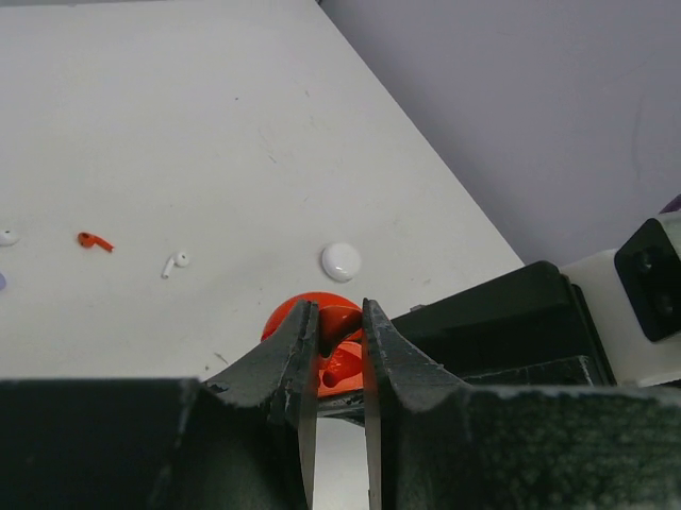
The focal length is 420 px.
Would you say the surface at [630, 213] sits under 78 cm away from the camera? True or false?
true
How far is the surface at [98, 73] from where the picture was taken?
48.0 cm
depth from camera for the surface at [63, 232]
39.0 cm
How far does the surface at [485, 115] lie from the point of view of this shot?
66.3 cm
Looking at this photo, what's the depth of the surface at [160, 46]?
53.9 cm
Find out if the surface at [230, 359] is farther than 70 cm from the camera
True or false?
false
